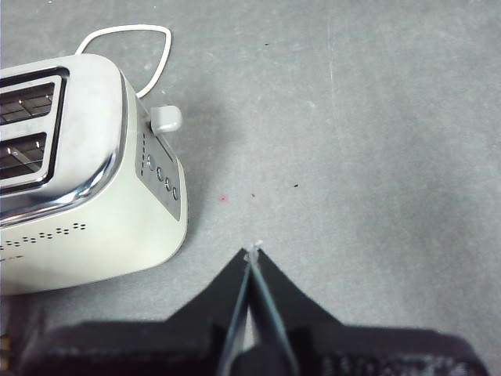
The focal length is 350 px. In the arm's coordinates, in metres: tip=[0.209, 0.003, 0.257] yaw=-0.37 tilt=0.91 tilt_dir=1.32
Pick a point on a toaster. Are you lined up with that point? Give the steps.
Toaster: at (95, 203)
Spot straight below the gripper: (292, 339)
Error right in the picture ≈ -0.127 m
Error up in the picture ≈ 0.071 m
Picture right, in the arm's axes = (cos(yaw), sin(yaw)) = (cos(-0.37), sin(-0.37)) = (0.932, -0.362)
Picture up, in the arm's axes = (-sin(yaw), cos(yaw)) = (0.362, 0.932)
Move = error right * picture right + error up * picture up = -0.127 * (0.932, -0.362) + 0.071 * (0.362, 0.932) = (-0.093, 0.112) m
New position = tip + move = (0.209, 0.003) + (-0.093, 0.112) = (0.116, 0.115) m
Length of the move = sqrt((-0.093)^2 + 0.112^2) = 0.146 m
Lined up (within 0.02 m)? 0.146 >= 0.02, so no
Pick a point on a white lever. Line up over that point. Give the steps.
White lever: at (166, 117)
Spot straight below the gripper: (292, 339)
Error right in the picture ≈ -0.098 m
Error up in the picture ≈ 0.170 m
Picture right, in the arm's axes = (cos(yaw), sin(yaw)) = (cos(-0.37), sin(-0.37)) = (0.932, -0.362)
Picture up, in the arm's axes = (-sin(yaw), cos(yaw)) = (0.362, 0.932)
Move = error right * picture right + error up * picture up = -0.098 * (0.932, -0.362) + 0.170 * (0.362, 0.932) = (-0.030, 0.194) m
New position = tip + move = (0.209, 0.003) + (-0.030, 0.194) = (0.179, 0.197) m
Length of the move = sqrt((-0.030)^2 + 0.194^2) = 0.196 m
Lined up to begin with (within 0.02 m)? 0.196 >= 0.02, so no
